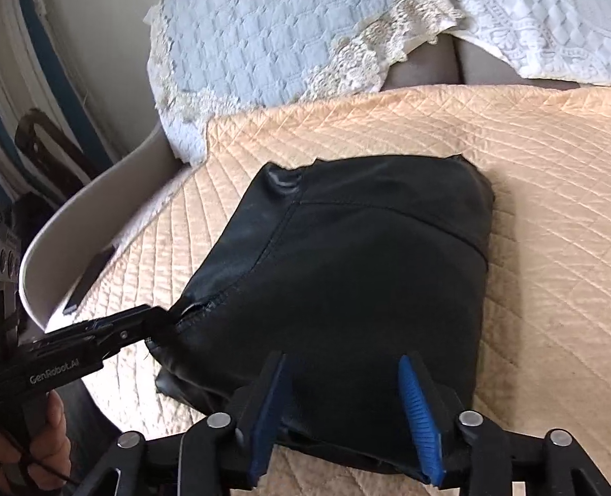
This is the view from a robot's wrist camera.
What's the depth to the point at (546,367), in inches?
5.4 in

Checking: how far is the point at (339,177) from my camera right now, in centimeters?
24.8 cm

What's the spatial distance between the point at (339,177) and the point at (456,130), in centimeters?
27.9 cm

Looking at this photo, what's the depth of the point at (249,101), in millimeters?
612 mm

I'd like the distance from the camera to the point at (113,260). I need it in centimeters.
49.5 cm

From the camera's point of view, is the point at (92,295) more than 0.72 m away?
No

